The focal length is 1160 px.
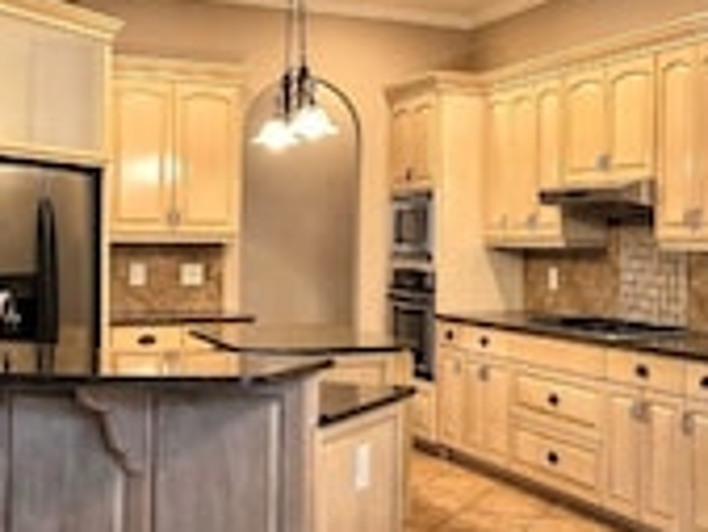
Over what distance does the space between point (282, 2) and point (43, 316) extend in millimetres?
2628

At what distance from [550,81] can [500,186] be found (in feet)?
2.65

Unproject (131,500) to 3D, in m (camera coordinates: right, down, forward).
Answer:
(-0.55, 0.60, 3.14)

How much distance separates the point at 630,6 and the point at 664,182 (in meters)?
1.36

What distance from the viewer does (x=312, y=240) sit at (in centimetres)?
795

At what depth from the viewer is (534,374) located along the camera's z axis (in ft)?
18.9

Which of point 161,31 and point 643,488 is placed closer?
point 643,488

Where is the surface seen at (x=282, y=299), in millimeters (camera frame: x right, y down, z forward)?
(-424, 216, 7925)

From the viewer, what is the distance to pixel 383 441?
11.2 ft

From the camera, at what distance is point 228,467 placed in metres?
3.03

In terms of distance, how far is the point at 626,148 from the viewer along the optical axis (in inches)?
214

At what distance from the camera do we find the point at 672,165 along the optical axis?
5.04 metres

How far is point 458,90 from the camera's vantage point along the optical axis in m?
6.80

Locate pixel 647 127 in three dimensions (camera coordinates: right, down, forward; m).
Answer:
(1.39, -0.65, 5.25)

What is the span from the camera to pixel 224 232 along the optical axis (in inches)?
276

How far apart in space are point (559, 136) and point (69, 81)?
248 centimetres

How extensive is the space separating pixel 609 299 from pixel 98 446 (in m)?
3.73

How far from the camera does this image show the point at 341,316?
7.88 meters

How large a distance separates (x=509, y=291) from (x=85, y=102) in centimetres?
264
